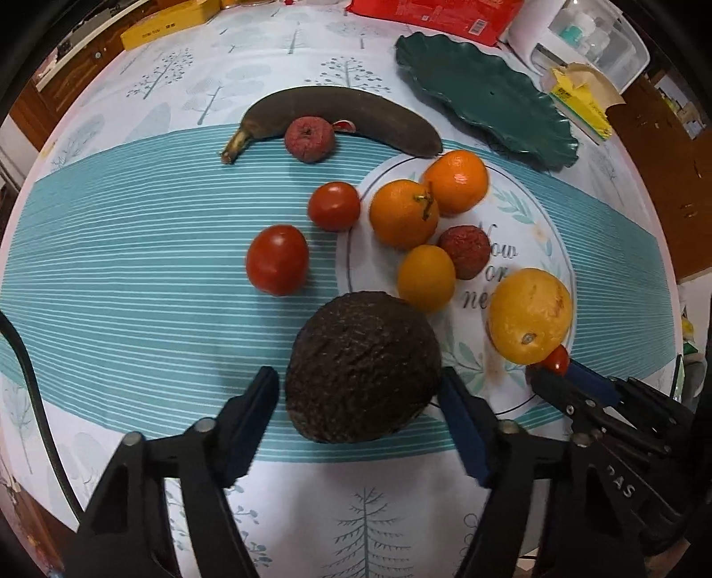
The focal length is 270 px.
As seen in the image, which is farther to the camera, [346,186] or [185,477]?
[346,186]

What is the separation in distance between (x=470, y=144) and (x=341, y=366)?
8.58 inches

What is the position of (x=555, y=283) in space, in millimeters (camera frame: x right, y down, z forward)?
(107, -9, 117)

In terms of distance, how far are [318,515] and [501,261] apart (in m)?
0.200

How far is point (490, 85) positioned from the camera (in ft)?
0.735

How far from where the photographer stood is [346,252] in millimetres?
154

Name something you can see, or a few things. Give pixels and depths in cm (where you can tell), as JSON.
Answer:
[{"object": "blackened banana", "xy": [337, 113], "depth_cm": 15.0}, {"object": "printed white plate", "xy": [529, 222], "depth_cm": 18.5}, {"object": "dark avocado", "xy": [363, 371], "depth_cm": 8.5}, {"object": "white appliance", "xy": [583, 35]}, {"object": "red package", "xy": [436, 17]}, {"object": "yellow box", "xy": [169, 22]}]

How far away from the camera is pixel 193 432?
6.7 centimetres

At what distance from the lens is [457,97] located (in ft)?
0.666

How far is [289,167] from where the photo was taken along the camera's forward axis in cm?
16.2

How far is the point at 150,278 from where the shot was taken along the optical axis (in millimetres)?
134

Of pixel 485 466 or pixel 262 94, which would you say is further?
pixel 262 94

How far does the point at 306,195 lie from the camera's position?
0.159 meters

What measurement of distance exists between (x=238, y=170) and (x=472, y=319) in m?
0.180

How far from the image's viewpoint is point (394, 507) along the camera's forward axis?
0.412 ft

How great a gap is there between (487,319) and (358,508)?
0.139m

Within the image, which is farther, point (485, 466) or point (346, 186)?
point (346, 186)

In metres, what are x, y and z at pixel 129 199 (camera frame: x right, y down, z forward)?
(-0.167, -0.076, 0.141)
